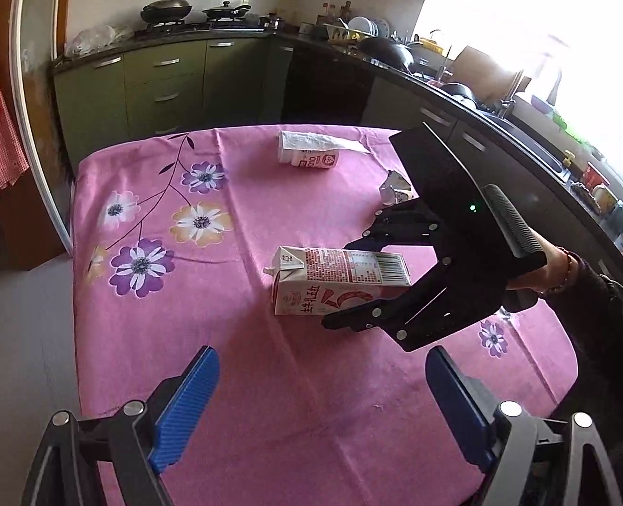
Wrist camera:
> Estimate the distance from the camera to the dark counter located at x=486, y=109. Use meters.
About 0.96 metres.
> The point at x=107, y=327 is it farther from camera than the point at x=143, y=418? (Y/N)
Y.
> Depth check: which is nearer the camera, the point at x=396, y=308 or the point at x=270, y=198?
The point at x=396, y=308.
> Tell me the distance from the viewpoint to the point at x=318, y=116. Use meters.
About 1.31 metres.
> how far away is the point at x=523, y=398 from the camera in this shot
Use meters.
About 0.22 metres.
